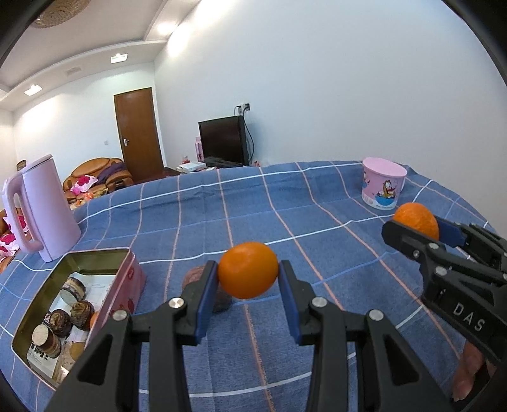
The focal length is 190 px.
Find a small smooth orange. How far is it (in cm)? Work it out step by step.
Location: (248, 279)
Edge pixels: (240, 243), (255, 297)
Size in pixels = sqrt((255 - 240)**2 + (297 - 243)**2) = 56 px
Physical size ~ 3.3 cm
Distance = focal length * physical size / size in pixels = 190 * 3.3 / 56 = 11.2 cm
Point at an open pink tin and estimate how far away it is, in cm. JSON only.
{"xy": [124, 292], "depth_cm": 16.4}
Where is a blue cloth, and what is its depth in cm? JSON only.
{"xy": [253, 206], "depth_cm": 36.8}
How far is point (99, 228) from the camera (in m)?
0.345
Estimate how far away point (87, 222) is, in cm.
35.9
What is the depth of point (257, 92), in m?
1.354
